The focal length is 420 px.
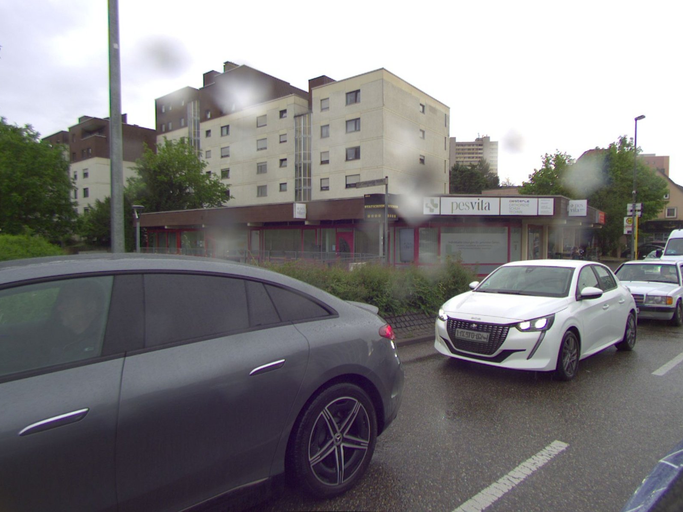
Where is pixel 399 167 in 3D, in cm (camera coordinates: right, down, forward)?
(581, -862, 4273)

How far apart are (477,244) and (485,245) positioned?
486 mm

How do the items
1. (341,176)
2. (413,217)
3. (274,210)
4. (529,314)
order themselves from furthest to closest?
1. (341,176)
2. (274,210)
3. (413,217)
4. (529,314)

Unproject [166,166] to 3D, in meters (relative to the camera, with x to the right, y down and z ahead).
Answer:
(-16.84, -8.26, 40.25)

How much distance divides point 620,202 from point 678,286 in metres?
32.9

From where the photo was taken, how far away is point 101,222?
59.2 meters

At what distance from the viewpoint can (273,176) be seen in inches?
1951

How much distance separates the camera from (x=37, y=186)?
34899mm

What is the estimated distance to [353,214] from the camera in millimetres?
22424

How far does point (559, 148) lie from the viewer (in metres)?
45.0

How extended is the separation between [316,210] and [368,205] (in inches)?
296

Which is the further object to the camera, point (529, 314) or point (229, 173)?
point (229, 173)

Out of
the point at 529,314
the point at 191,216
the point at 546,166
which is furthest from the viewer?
the point at 546,166

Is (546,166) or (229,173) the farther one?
(229,173)

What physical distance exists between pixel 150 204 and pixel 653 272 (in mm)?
36837

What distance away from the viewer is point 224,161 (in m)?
55.1

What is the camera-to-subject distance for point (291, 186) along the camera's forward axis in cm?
4778

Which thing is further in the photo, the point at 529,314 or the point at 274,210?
the point at 274,210

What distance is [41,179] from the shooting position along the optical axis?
3498 cm

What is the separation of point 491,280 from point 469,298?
3.47 feet

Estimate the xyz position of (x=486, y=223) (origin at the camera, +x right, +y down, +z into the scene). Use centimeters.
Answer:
(745, -160, 2197)

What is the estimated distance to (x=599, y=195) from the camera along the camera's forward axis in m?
39.6

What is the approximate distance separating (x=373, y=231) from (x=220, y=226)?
13462 mm
